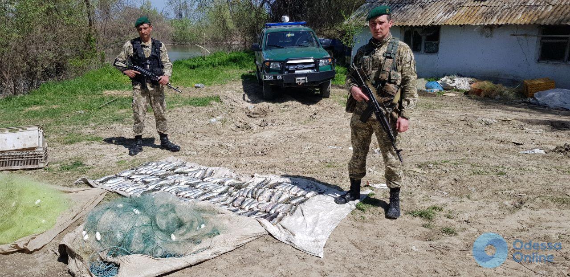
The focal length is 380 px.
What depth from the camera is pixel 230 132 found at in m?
8.71

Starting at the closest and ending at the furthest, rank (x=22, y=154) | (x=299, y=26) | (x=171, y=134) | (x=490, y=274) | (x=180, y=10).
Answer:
1. (x=490, y=274)
2. (x=22, y=154)
3. (x=171, y=134)
4. (x=299, y=26)
5. (x=180, y=10)

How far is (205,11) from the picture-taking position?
23.2 metres

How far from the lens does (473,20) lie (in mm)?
14031

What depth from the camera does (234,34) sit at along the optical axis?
74.8 feet

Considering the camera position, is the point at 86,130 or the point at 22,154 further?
the point at 86,130

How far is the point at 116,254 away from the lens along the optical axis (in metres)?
3.55

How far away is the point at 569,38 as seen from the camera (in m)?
12.4

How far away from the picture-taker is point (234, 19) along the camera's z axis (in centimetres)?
2220

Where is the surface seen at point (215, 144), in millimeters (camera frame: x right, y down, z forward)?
(-1390, 112, 7609)

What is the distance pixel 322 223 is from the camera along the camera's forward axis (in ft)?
13.9

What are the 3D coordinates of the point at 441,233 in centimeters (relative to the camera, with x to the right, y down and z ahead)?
(169, 102, 408)

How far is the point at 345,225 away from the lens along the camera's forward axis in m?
4.29

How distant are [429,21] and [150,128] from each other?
11.8 m

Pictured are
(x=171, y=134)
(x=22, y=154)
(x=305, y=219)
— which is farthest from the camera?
(x=171, y=134)

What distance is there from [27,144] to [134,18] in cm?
1564

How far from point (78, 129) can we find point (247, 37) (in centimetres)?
1527

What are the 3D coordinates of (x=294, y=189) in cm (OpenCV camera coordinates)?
(13, 69, 513)

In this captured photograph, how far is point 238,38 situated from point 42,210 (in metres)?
19.7

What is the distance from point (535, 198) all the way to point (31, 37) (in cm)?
1551

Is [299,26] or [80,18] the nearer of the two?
[299,26]

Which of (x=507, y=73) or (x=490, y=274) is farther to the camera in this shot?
(x=507, y=73)

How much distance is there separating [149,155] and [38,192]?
8.10 ft
